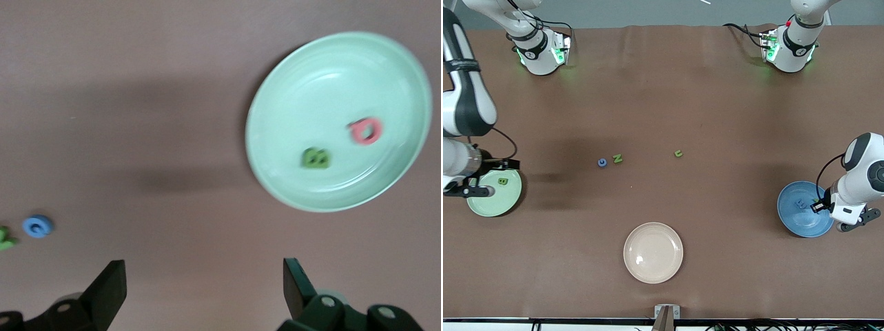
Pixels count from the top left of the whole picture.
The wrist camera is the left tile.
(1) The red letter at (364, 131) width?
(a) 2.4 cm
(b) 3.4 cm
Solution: (b)
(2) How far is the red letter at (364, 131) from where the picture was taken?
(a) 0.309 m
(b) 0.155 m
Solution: (a)
